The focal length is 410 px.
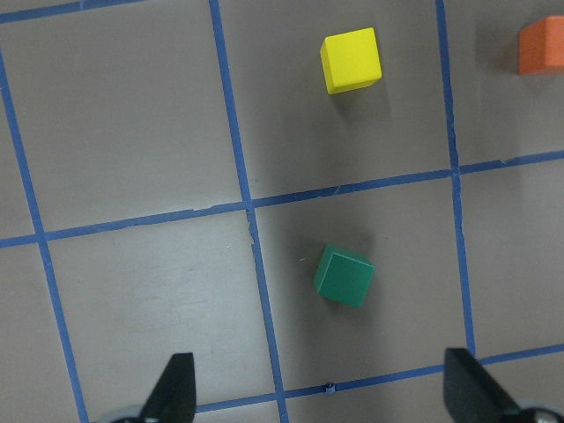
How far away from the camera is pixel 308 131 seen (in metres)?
0.463

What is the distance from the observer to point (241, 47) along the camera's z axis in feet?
1.472

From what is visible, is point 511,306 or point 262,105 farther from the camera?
point 511,306

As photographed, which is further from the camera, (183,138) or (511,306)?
(511,306)

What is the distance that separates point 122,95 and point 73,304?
250mm

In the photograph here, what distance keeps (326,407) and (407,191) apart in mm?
285

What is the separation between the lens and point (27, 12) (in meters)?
0.436

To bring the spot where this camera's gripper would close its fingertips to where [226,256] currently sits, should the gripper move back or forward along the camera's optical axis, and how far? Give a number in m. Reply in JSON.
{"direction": "forward", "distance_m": 0.318}

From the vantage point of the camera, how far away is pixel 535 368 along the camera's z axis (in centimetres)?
51.1

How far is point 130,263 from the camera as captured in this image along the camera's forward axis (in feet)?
1.561

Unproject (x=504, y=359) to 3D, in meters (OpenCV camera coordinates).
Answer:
(0.273, 0.185, 0.508)

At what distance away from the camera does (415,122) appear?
1.528ft

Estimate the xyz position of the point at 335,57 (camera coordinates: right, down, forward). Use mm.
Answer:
(49, -152, 405)

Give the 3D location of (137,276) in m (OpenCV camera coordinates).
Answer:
(-0.175, 0.077, 0.478)

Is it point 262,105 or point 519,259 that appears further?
point 519,259

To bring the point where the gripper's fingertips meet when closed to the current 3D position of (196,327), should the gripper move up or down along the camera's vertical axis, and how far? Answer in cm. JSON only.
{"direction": "down", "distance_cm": 8.1}

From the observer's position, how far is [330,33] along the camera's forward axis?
45.0cm

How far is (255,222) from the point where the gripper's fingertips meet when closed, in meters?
0.321

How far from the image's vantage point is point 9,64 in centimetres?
44.2

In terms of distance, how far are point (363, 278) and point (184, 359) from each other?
32.5 centimetres

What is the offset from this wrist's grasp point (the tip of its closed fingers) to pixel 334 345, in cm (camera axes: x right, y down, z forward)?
(4.7, 10.5, 33.7)

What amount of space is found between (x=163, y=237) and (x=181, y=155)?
0.097m

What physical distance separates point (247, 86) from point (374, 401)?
0.411m

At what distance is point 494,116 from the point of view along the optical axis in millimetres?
468

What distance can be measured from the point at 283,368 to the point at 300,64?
1.179 feet
